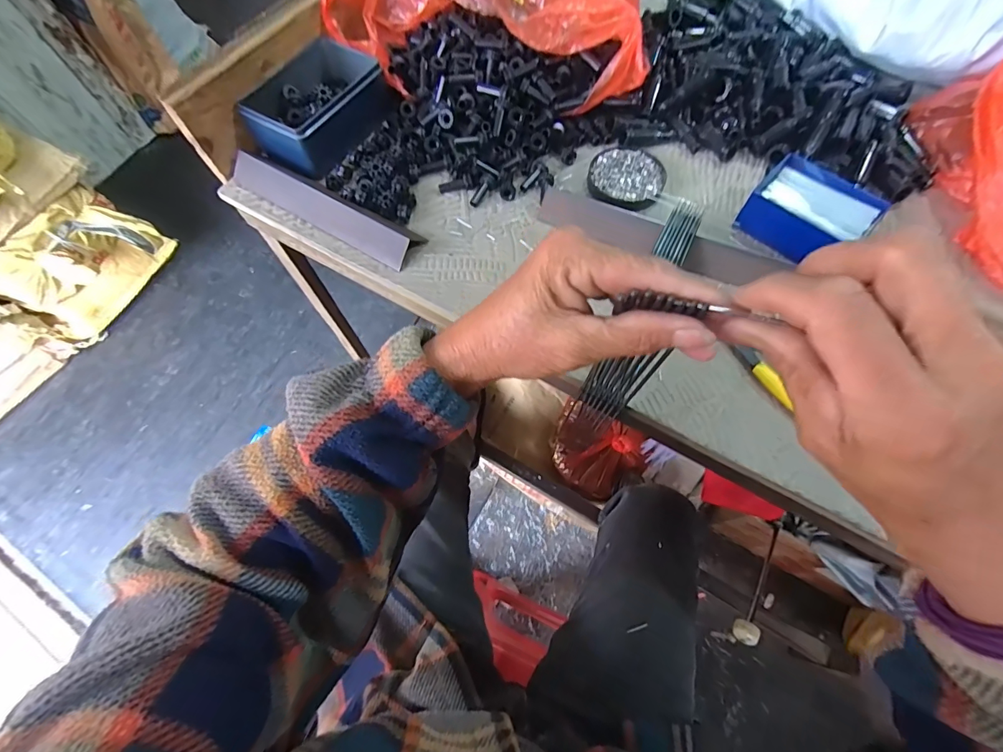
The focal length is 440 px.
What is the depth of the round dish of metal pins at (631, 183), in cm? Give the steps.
Edge pixels: (586, 179), (666, 179)
Actual span ≈ 9.1 cm
Span in the image = 666 − 586 = 80 px
Depth = focal length × actual span ÷ span in the image = 440 × 9.1 ÷ 80 = 50.0 cm
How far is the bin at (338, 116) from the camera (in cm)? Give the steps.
Edge pixels: (262, 152), (376, 61)
Actual span ≈ 17.2 cm
Span in the image = √((376 − 262)² + (152 − 61)²) = 146 px
Depth = focal length × actual span ÷ span in the image = 440 × 17.2 ÷ 146 = 51.8 cm
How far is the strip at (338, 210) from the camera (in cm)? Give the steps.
Edge pixels: (235, 165), (406, 252)
Actual span ≈ 20.7 cm
Span in the image = √((406 − 235)² + (252 − 165)²) = 192 px
Depth = focal length × actual span ÷ span in the image = 440 × 20.7 ÷ 192 = 47.4 cm
